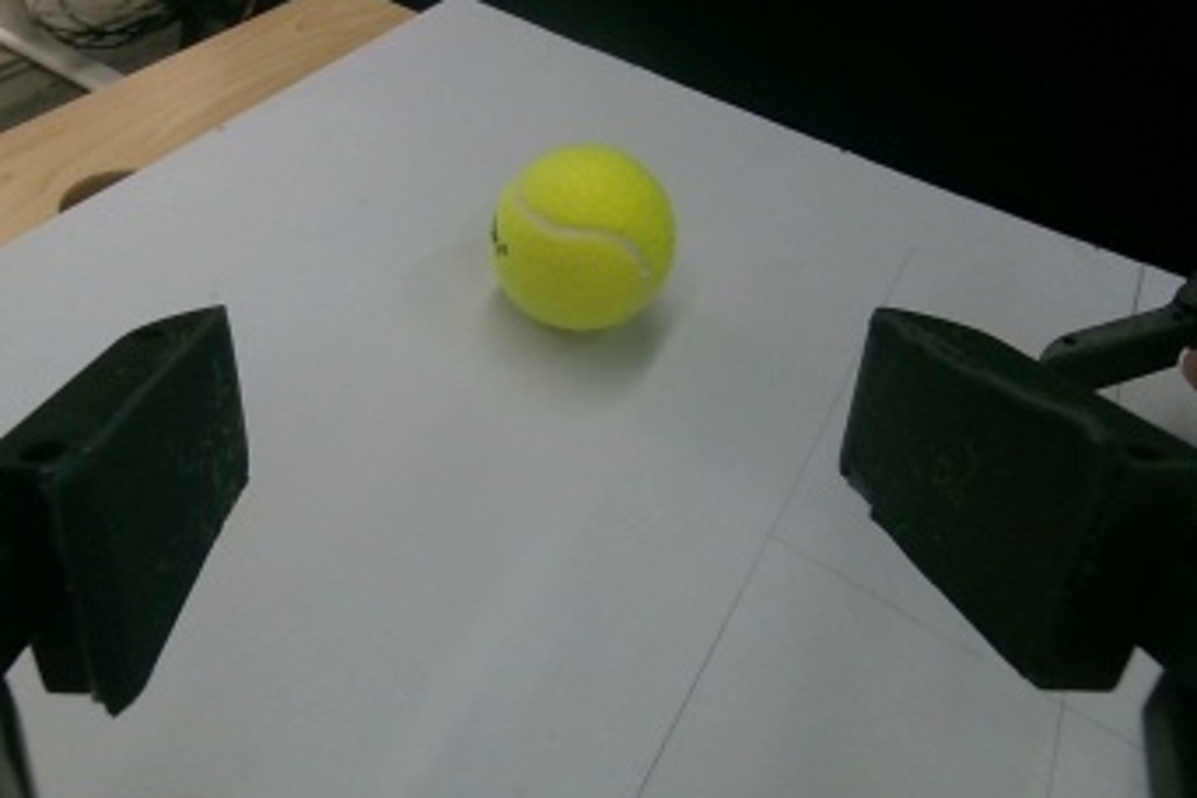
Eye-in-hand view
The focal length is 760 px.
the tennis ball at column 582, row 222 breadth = 6.1 centimeters
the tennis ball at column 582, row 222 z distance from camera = 24.7 centimeters
